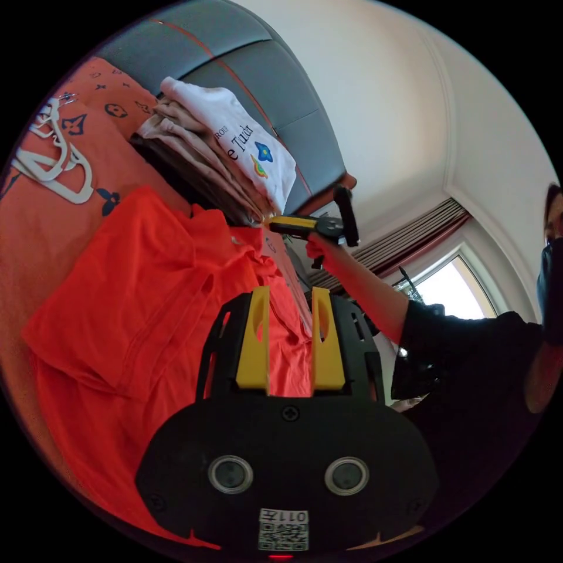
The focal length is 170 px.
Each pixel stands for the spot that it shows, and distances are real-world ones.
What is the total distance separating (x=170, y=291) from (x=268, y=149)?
0.40 meters

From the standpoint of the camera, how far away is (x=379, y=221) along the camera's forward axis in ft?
5.09

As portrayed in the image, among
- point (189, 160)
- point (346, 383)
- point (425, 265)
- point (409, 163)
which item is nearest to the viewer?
point (346, 383)

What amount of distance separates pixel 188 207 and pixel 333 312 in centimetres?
30.9

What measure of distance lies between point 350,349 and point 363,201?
5.494 feet

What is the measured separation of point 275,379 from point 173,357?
0.16 m

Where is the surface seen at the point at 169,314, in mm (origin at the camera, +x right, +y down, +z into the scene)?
(-102, 25, 126)

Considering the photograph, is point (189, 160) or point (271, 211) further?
point (271, 211)

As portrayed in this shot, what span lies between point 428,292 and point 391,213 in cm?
101.4

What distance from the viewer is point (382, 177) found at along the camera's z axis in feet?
3.77

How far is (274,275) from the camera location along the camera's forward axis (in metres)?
0.46

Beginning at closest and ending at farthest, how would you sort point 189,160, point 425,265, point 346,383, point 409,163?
point 346,383
point 189,160
point 409,163
point 425,265

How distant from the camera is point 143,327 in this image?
0.325 feet

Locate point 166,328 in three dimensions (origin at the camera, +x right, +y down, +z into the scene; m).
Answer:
(-0.100, 0.036, 0.118)

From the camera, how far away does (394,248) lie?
149.4 centimetres

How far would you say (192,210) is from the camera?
10.43 inches

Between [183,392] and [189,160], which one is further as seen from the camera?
[189,160]

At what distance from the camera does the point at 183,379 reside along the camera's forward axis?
115 mm

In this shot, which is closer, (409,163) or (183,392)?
(183,392)

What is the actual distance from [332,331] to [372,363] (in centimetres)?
2.7

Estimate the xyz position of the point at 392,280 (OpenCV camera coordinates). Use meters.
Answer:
(1.140, -0.071, 1.512)

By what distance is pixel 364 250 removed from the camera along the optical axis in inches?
64.28

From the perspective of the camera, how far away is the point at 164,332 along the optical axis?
11.5 centimetres
